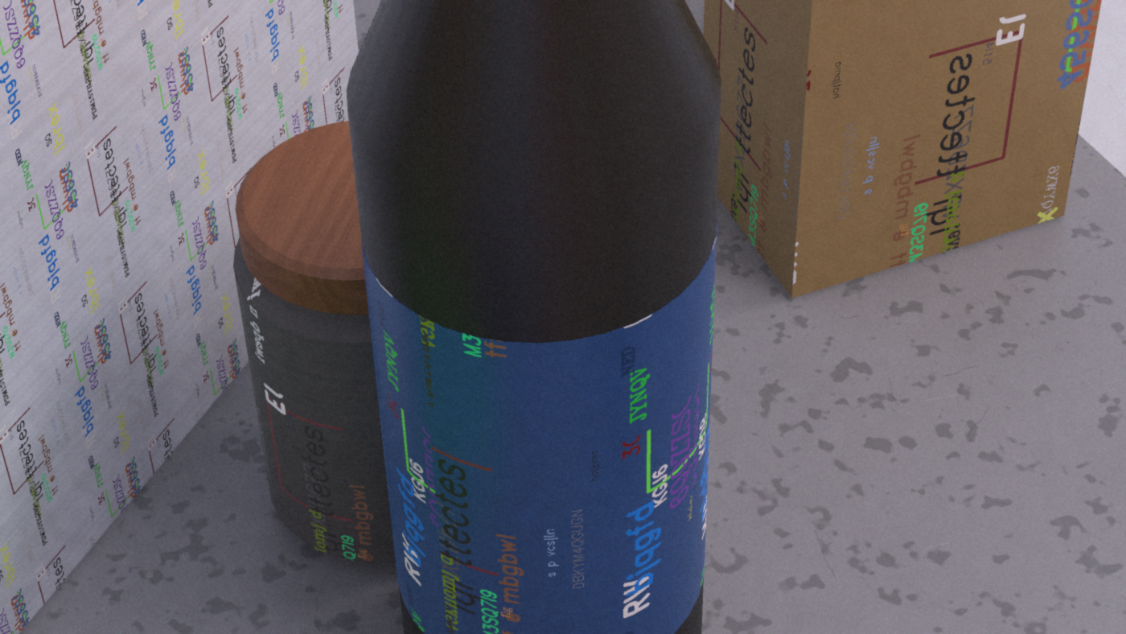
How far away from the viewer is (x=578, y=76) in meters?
0.417

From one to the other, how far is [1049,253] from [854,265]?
0.208ft

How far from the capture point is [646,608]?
517 millimetres

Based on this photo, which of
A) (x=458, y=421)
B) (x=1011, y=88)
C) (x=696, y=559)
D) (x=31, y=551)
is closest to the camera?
(x=458, y=421)

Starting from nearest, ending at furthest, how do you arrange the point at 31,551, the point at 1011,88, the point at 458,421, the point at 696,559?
the point at 458,421, the point at 696,559, the point at 31,551, the point at 1011,88

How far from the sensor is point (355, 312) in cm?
53.7

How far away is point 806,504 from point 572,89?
23.0cm

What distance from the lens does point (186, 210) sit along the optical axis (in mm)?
603

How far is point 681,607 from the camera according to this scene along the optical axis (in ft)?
1.740

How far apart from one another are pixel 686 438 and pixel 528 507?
3.9 cm

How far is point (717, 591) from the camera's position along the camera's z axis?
0.594 m

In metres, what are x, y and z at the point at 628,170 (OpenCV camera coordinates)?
(0.013, -0.028, 0.426)

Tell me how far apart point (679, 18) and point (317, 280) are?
0.448 ft

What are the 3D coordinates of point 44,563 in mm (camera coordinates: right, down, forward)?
(-137, 65, 589)

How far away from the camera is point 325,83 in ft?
2.145

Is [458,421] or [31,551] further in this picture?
[31,551]

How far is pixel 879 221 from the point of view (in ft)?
2.199

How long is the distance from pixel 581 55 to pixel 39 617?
26.1cm

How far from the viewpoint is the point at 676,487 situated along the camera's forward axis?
0.498m

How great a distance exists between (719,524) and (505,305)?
188 mm

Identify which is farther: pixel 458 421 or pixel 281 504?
pixel 281 504

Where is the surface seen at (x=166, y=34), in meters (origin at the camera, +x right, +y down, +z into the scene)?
(-0.101, -0.072, 0.567)
